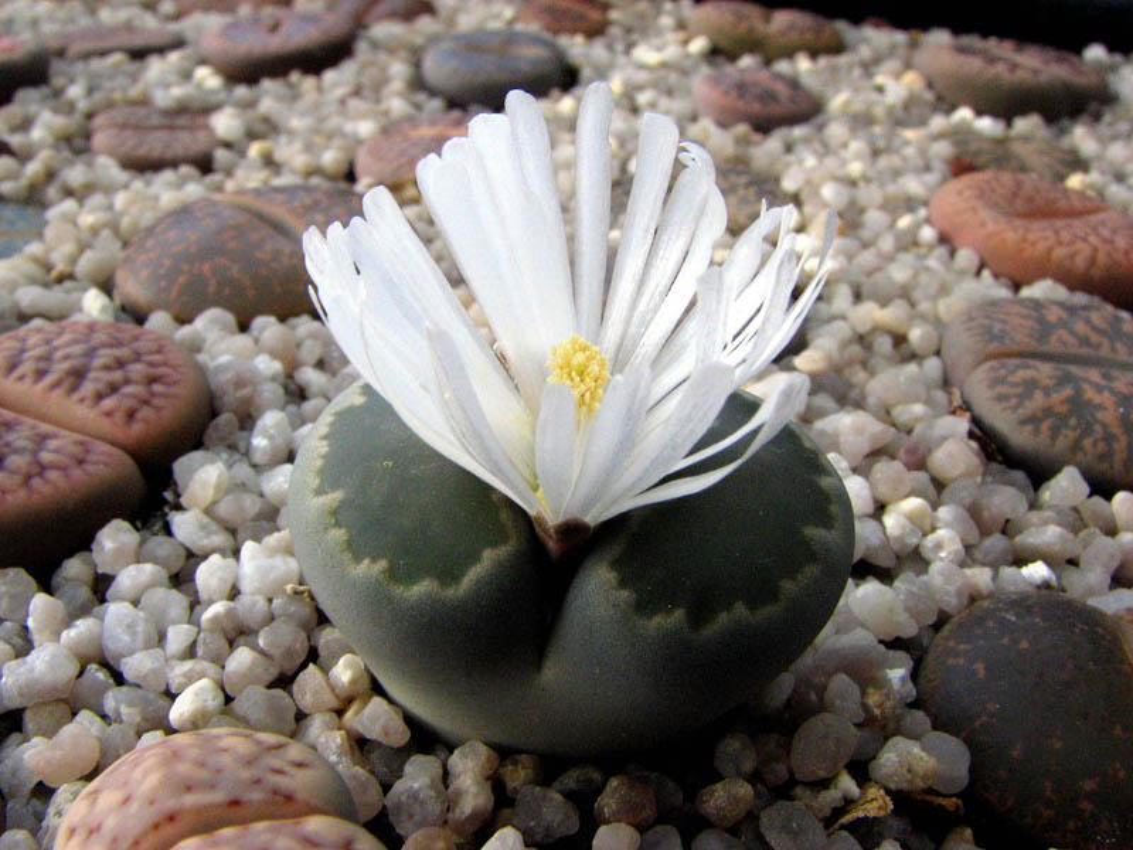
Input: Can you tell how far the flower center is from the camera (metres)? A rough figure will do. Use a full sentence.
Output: Measured from the camera, the flower center is 0.08 m away.
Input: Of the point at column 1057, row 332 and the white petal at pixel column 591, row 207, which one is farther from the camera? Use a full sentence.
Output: Depth comparison of the white petal at pixel column 591, row 207 and the point at column 1057, row 332: the farther is the point at column 1057, row 332.
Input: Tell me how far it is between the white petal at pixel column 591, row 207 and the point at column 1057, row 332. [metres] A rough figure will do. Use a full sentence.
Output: The vector from the white petal at pixel column 591, row 207 to the point at column 1057, row 332 has a length of 0.06 m.
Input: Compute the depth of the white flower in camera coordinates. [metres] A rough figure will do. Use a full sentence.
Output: Judging by eye, the white flower is 0.08 m from the camera.
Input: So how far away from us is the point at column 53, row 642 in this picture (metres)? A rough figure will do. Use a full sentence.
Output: The distance from the camera to the point at column 53, row 642 comes out to 0.09 m.
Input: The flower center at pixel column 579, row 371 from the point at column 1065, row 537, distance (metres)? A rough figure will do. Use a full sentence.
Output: The 3D distance between the flower center at pixel column 579, row 371 and the point at column 1065, row 537 comes to 0.05 m.
